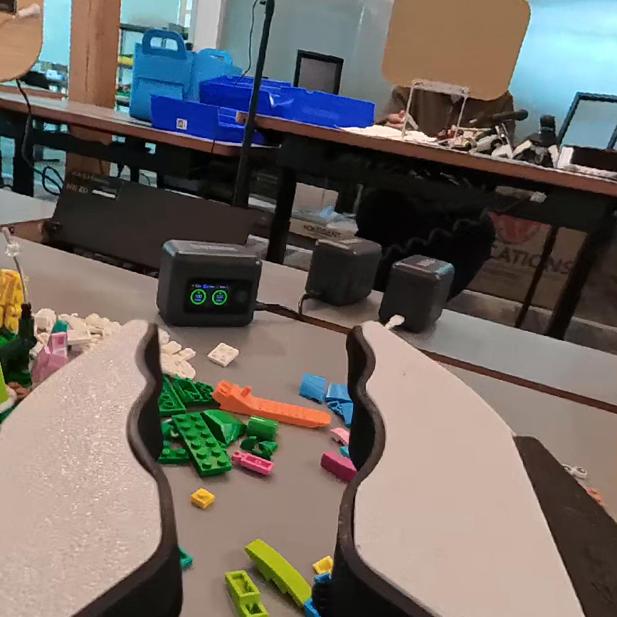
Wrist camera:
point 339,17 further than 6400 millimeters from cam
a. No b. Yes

a

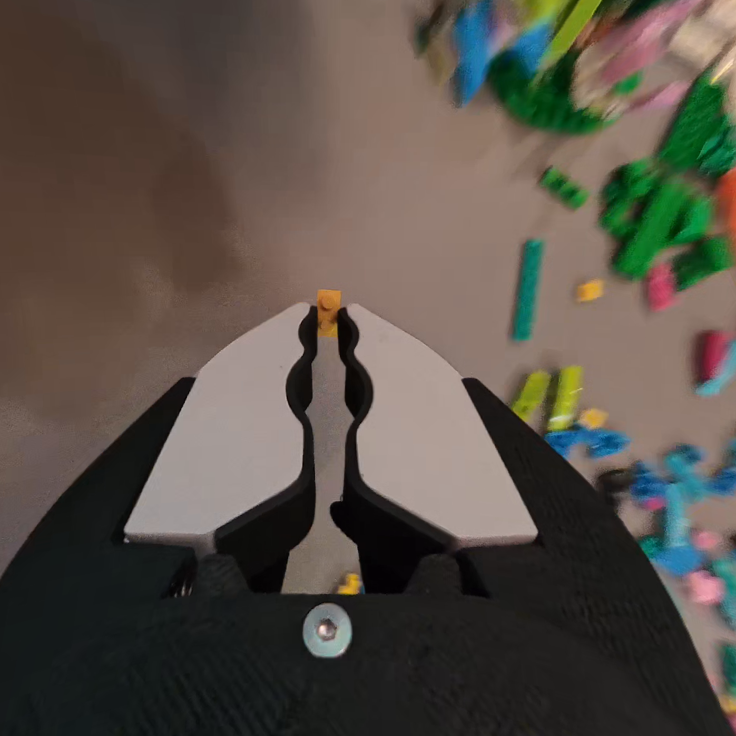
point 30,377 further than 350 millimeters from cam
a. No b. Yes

a

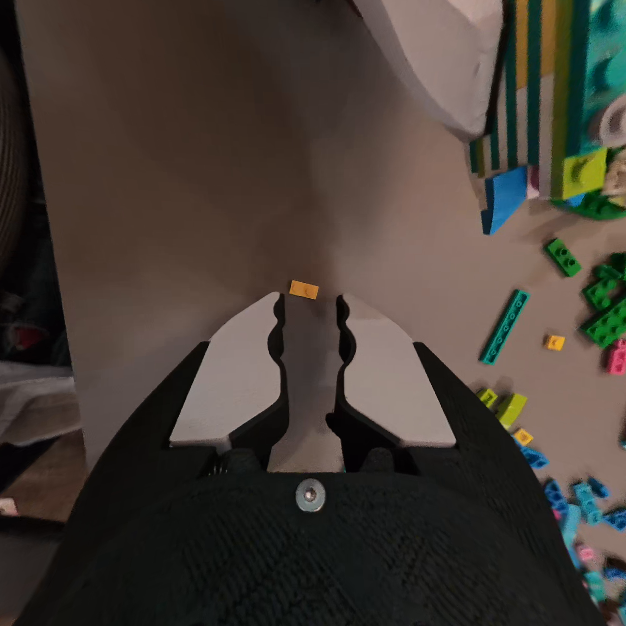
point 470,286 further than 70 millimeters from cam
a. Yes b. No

a

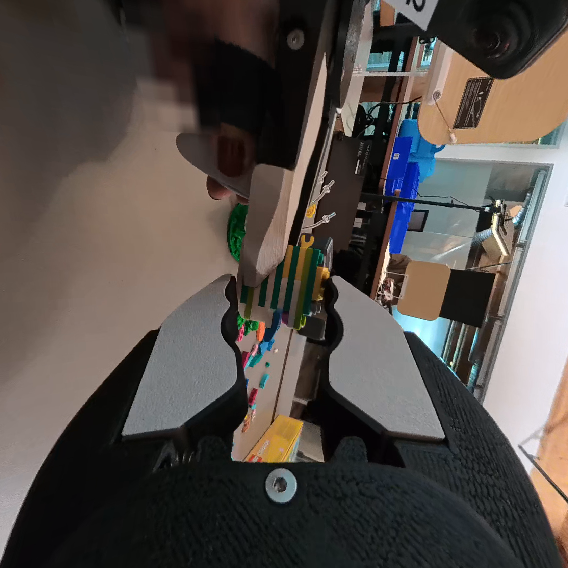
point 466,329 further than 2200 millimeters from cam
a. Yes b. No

a

